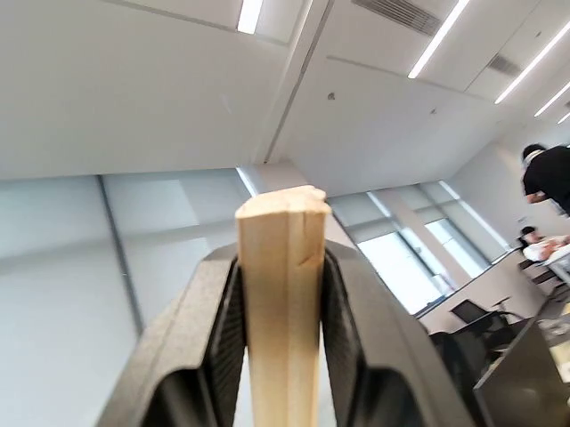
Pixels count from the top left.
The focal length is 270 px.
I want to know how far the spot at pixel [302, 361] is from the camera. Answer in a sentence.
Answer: I'd say 8.6 centimeters.
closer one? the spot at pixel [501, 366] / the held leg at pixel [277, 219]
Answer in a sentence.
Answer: The held leg at pixel [277, 219] is in front.
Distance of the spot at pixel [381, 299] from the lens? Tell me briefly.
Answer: Around 6.4 centimeters.
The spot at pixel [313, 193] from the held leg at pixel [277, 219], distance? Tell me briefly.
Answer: Just about 1.7 centimeters.
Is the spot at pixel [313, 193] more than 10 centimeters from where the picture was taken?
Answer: no
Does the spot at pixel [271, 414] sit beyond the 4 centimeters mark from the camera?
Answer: yes
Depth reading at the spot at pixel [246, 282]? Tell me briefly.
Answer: Estimated at 7.8 centimeters.
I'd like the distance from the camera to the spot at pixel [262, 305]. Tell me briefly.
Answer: Roughly 7.9 centimeters from the viewpoint.
